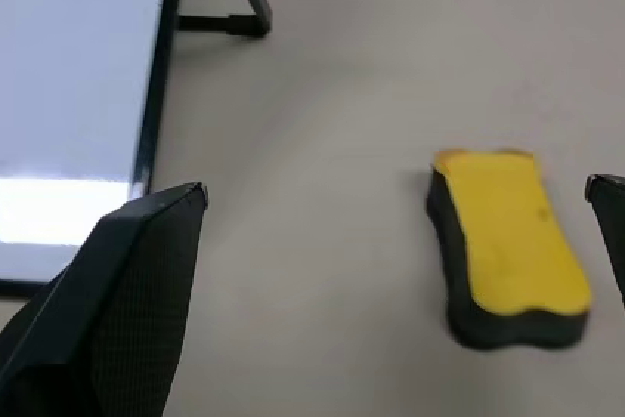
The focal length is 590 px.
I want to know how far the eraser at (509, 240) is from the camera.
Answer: approx. 18.4 centimetres
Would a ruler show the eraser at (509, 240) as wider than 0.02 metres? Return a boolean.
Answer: true
